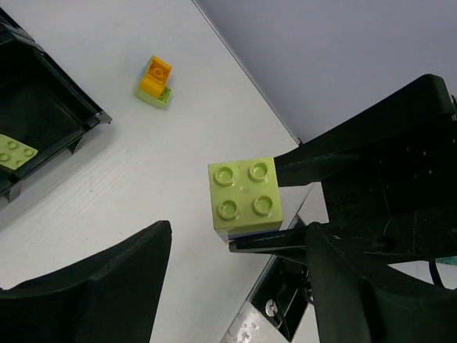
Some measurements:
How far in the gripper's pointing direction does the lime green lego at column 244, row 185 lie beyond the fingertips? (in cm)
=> I'd say 1.0 centimetres.
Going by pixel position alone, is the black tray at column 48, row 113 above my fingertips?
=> Yes.
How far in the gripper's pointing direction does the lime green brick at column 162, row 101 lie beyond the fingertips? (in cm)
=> I'd say 32.2 centimetres.
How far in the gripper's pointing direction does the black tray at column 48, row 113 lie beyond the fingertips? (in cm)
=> I'd say 23.3 centimetres.
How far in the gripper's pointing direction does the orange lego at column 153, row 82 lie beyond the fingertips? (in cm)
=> I'd say 32.0 centimetres.
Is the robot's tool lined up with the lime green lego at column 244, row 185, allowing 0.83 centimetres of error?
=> No
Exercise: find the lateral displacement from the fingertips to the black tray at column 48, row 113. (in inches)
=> Around 9.7 inches to the left.
